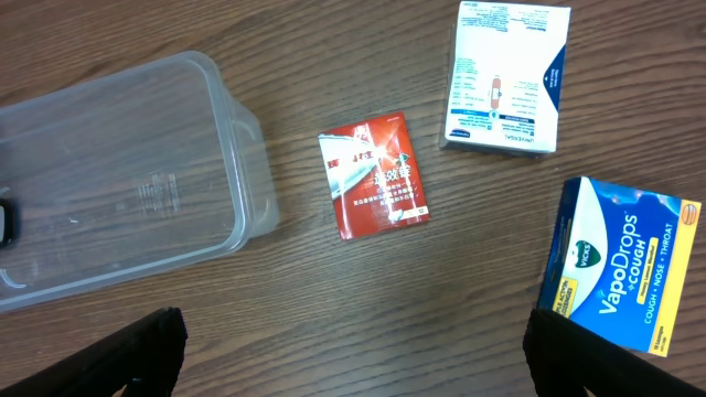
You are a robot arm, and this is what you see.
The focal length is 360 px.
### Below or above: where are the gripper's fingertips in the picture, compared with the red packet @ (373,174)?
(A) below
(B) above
(A)

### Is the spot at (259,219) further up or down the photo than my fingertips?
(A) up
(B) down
(A)

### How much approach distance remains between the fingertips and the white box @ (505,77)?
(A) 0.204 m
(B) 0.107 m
(A)

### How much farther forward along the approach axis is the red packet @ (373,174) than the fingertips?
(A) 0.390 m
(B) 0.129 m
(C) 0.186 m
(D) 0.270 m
(C)

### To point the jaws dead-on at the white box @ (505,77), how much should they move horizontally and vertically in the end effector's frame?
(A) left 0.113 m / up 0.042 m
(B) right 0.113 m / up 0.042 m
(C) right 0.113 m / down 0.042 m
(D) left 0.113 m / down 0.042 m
(B)

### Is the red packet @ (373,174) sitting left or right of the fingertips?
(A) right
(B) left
(A)

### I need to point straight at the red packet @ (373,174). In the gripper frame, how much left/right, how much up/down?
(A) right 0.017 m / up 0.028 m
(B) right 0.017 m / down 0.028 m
(B)

